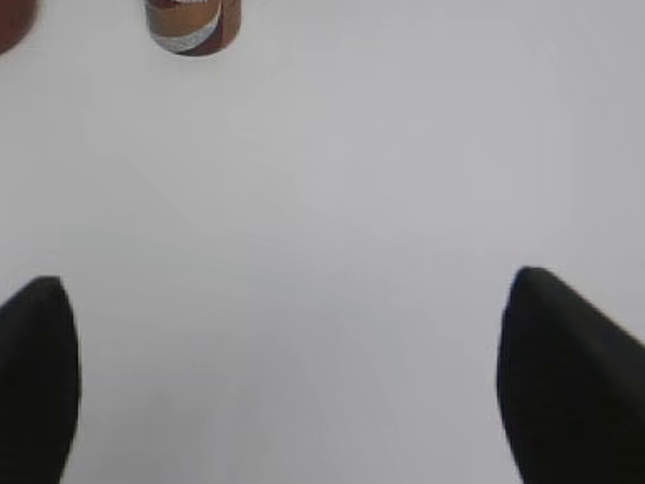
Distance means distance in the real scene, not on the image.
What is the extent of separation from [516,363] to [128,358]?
27.5 centimetres

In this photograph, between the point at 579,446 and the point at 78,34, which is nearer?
the point at 579,446

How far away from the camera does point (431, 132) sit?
1.469 ft

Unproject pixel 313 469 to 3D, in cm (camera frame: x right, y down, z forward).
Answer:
(-0.4, 9.3, 34.7)

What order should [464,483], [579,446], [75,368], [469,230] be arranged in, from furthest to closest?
[469,230]
[464,483]
[75,368]
[579,446]

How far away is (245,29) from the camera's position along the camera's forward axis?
1.572ft

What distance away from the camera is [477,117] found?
0.457m

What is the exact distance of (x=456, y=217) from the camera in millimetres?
419

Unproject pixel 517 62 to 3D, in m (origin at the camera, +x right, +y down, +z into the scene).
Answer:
(0.117, -0.107, 0.483)

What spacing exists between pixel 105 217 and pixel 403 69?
0.631ft

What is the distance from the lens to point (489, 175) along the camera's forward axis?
43.5 cm

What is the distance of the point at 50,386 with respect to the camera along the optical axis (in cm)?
10.9

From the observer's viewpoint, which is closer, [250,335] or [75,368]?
[75,368]

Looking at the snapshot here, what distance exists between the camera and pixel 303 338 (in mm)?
376

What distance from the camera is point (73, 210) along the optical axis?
400 millimetres

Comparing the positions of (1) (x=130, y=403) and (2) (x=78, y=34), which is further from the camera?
(2) (x=78, y=34)

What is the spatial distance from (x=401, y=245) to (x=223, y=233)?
3.47 inches

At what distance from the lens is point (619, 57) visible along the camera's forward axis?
1.616 ft

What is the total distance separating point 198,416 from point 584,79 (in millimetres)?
297

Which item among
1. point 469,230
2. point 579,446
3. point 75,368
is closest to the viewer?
point 579,446

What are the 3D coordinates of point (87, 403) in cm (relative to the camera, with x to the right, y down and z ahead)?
(-10.0, 6.8, 35.2)

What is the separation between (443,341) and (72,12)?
288mm

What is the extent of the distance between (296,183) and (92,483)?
0.562ft
